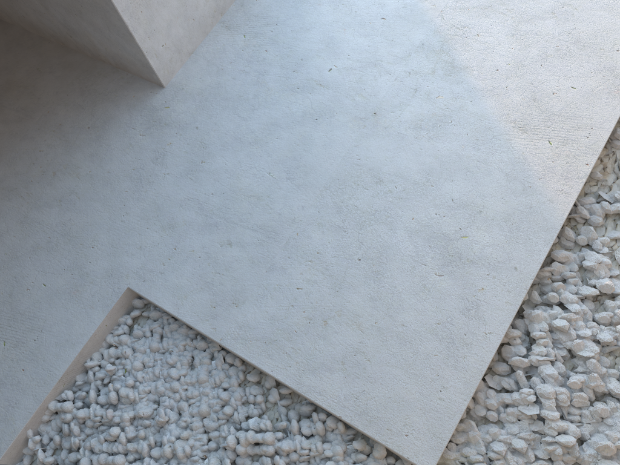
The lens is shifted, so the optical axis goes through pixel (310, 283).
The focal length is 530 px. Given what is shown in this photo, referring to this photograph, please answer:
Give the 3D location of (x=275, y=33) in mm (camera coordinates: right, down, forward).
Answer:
(-144, -1048, 2245)

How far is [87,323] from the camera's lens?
6.17ft

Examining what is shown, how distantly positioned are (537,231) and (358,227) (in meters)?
0.57

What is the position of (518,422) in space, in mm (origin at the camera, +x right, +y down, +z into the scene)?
(619, 413, 1586)

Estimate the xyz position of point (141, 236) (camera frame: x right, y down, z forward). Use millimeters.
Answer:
(-625, -173, 1981)

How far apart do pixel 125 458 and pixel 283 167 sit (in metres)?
1.14

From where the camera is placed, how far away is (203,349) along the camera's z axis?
1.86m

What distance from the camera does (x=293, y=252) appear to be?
184 centimetres

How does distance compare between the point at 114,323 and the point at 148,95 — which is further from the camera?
the point at 148,95

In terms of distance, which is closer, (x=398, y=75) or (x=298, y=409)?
(x=298, y=409)

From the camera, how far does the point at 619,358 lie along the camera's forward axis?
1619mm

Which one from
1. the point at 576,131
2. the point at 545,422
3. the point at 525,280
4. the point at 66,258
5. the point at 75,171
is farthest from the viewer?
the point at 75,171

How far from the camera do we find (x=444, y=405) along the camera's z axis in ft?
5.10

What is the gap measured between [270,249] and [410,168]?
56 cm

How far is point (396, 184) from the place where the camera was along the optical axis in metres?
1.86

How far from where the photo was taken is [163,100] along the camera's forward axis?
2.22 meters

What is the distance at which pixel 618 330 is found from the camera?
1597mm

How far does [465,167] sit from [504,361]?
67 cm

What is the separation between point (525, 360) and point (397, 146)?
86 centimetres

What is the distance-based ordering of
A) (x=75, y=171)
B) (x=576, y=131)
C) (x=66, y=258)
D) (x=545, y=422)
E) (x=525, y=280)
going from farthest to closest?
(x=75, y=171) → (x=66, y=258) → (x=576, y=131) → (x=525, y=280) → (x=545, y=422)

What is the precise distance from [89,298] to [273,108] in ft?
3.27

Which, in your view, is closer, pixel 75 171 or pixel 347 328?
pixel 347 328

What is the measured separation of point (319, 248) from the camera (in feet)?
5.98
